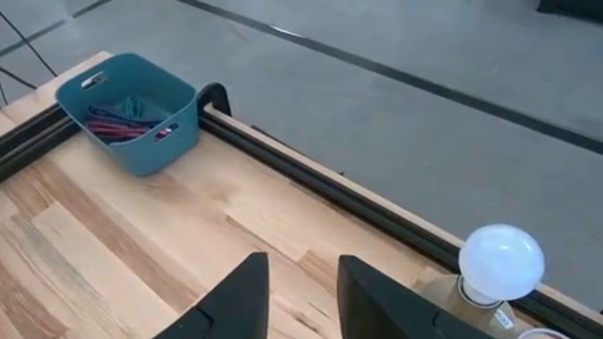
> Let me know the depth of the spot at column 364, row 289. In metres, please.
0.08 meters
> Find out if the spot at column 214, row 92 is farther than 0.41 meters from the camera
yes
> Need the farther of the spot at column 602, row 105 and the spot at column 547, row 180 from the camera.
the spot at column 602, row 105
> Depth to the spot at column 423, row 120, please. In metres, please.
2.02 meters
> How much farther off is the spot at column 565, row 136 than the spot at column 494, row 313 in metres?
1.52 meters
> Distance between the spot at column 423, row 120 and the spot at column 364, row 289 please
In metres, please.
2.02 meters
